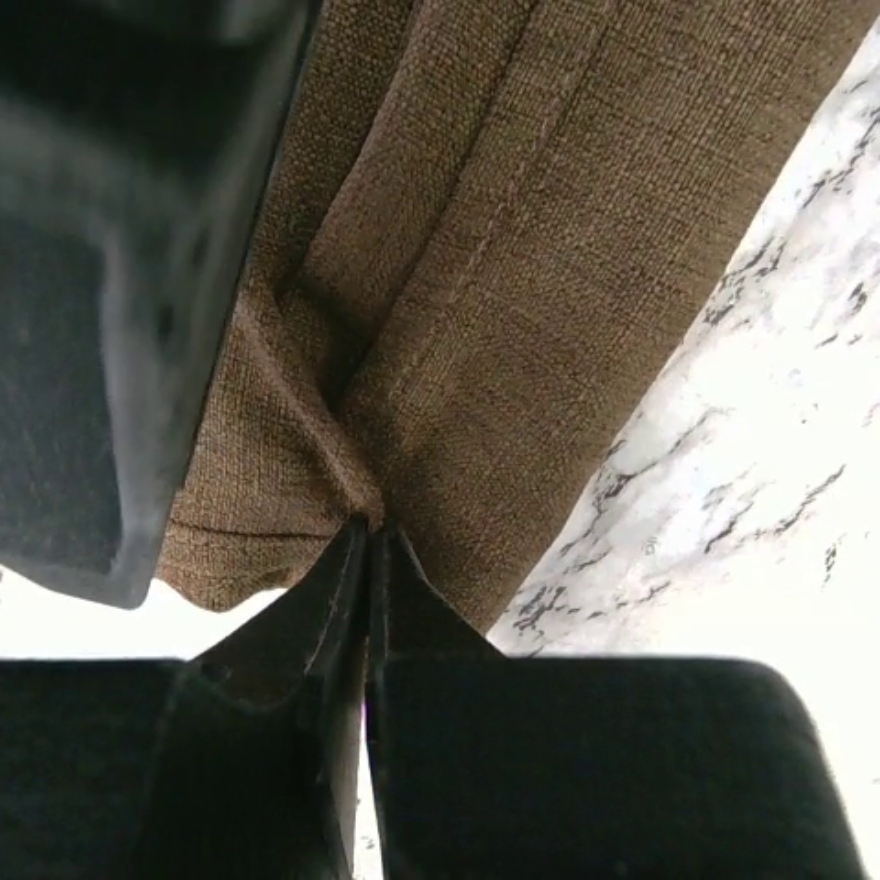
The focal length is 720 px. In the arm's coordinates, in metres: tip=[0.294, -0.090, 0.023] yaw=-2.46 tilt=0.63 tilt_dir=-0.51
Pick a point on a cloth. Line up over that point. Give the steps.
Cloth: pixel (519, 187)
Where the gripper would land: (390, 517)
Error right in the picture ≈ 0.028 m
Error up in the picture ≈ 0.069 m
Picture right, in the arm's axes = (cos(yaw), sin(yaw)) = (cos(-2.46), sin(-2.46)) = (-0.777, -0.630)
Picture up, in the arm's axes = (-sin(yaw), cos(yaw)) = (0.630, -0.777)
Move = error right · picture right + error up · picture up = 0.028 · (-0.777, -0.630) + 0.069 · (0.630, -0.777) = (0.022, -0.071) m
Target = tip + move = (0.294, -0.090) + (0.022, -0.071) = (0.316, -0.161) m
Distance to move = √(0.022² + (-0.071)²) = 0.074 m
Lined up before moving (within 0.02 m)? 0.074 ≥ 0.02, so no
